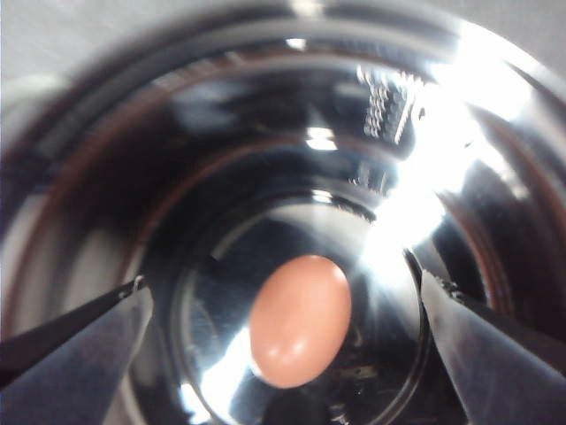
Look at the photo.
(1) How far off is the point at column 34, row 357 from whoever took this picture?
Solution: 80 millimeters
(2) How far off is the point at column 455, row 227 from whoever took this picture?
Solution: 197 millimeters
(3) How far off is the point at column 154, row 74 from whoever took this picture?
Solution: 173 millimeters
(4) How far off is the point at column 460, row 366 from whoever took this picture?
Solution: 111 millimeters
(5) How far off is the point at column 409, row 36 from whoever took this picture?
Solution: 157 millimeters
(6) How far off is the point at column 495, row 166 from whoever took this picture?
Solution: 162 millimeters
